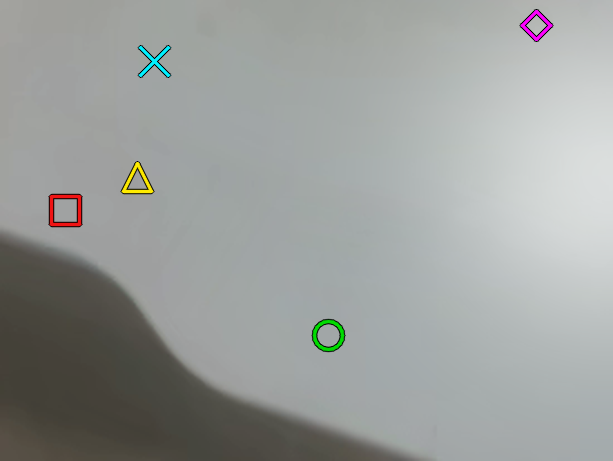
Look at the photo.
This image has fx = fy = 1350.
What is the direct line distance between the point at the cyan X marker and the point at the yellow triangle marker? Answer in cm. 4.0 cm
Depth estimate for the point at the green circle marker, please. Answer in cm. 42.4 cm
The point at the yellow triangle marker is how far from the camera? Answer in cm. 44.2 cm
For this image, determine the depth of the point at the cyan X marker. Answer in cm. 45.2 cm
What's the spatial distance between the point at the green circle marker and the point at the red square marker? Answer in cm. 9.3 cm
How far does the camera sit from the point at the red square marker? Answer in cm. 44.1 cm
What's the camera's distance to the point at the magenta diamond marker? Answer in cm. 44.7 cm
